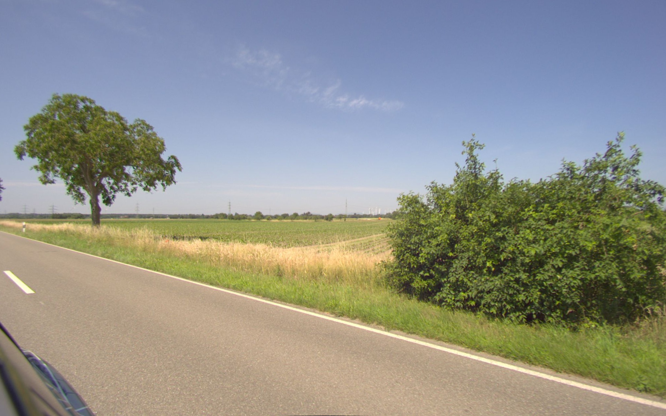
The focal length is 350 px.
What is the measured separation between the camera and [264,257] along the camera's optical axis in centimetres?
962

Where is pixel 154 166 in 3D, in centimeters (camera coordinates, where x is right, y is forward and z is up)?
(-1283, 2558, 290)

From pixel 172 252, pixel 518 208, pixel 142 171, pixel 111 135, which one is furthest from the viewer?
pixel 142 171

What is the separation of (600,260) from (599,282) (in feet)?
1.26

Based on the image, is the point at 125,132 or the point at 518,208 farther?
the point at 125,132

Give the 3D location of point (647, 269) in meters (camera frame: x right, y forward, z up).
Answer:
(3.83, 4.15, -0.74)

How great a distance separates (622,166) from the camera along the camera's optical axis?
513cm

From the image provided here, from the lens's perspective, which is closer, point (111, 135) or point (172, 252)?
point (172, 252)

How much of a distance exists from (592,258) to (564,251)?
40 centimetres

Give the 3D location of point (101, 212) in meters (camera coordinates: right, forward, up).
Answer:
(-17.84, 27.21, -0.44)

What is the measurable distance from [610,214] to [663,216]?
0.60 metres

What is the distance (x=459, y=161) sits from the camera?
20.3 ft

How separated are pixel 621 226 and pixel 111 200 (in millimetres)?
34235

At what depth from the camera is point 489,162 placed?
5.56 m

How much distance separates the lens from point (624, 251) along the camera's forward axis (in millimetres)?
4407

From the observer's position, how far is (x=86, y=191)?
26.7 metres

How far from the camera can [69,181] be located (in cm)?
3090

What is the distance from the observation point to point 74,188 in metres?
30.8

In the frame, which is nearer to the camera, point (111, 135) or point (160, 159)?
point (111, 135)

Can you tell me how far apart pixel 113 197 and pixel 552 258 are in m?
33.4

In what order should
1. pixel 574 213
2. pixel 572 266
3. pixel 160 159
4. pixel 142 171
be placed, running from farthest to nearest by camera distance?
1. pixel 160 159
2. pixel 142 171
3. pixel 574 213
4. pixel 572 266

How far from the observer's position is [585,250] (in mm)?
4598

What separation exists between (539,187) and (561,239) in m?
0.96
